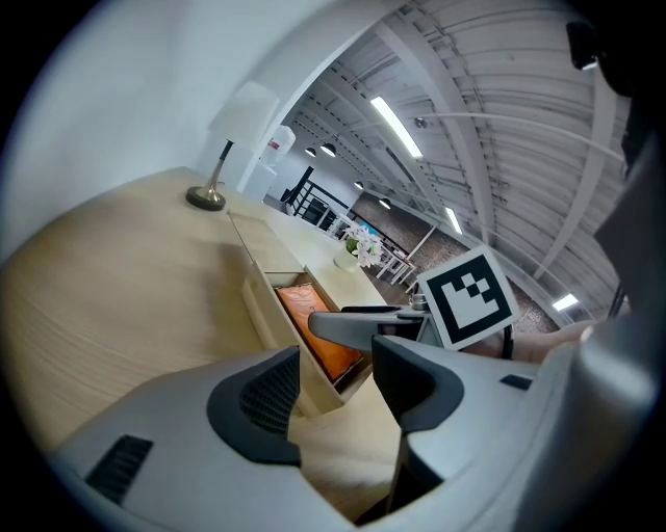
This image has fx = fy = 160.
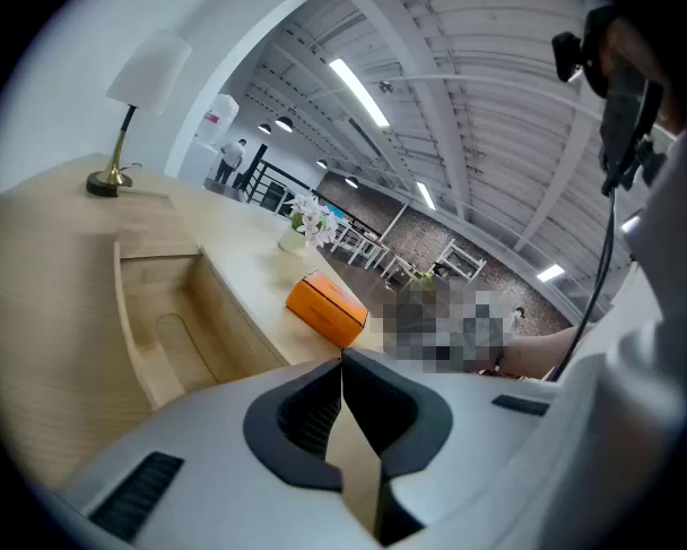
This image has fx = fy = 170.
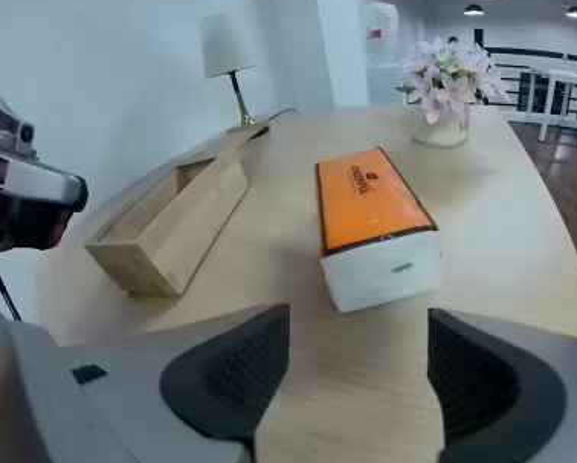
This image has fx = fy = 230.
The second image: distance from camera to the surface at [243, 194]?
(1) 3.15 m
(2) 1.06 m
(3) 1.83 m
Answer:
(1)
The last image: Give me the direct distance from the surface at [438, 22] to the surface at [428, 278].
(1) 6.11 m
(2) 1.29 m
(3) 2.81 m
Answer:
(1)
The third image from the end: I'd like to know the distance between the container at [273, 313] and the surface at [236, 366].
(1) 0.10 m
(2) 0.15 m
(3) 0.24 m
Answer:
(2)
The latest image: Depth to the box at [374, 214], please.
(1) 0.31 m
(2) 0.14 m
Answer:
(2)
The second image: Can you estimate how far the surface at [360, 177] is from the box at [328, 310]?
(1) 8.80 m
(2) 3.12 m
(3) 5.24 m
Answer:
(3)
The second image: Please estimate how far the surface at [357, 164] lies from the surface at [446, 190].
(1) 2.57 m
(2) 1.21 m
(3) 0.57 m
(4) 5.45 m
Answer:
(1)
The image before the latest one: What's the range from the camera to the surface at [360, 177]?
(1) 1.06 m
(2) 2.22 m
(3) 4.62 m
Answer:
(3)
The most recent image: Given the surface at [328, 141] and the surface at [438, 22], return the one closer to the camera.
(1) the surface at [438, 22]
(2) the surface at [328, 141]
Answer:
(2)
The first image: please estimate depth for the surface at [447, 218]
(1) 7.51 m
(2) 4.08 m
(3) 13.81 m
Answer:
(2)
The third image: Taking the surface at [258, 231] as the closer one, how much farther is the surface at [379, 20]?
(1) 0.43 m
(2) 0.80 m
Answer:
(2)
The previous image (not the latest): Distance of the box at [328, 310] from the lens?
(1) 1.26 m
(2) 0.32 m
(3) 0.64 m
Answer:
(2)
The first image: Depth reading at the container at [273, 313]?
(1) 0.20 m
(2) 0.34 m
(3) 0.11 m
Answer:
(1)
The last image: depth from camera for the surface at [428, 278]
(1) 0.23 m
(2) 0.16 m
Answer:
(2)
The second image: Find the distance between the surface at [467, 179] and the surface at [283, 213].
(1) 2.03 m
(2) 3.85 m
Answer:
(2)
